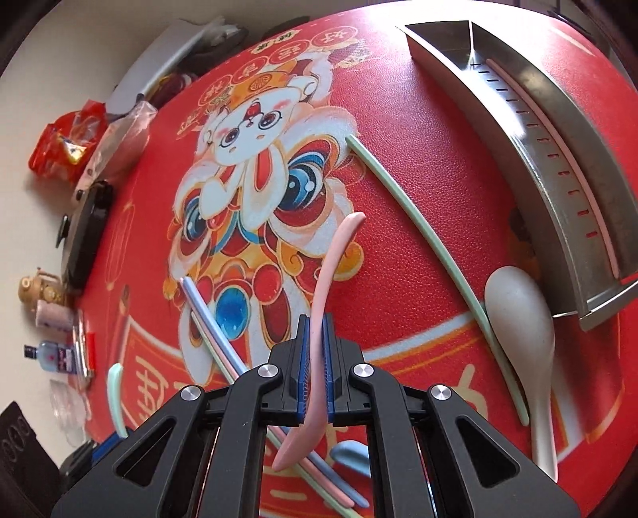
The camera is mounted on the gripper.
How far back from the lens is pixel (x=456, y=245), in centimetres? ~12.3 centimetres
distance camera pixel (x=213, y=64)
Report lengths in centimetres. ~67.0 centimetres
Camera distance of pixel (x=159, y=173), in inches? ~11.9 inches
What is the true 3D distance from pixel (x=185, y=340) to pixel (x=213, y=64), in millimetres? ~1024 millimetres
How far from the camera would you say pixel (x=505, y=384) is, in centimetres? ~9.1 centimetres
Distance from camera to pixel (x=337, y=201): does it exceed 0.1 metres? Yes
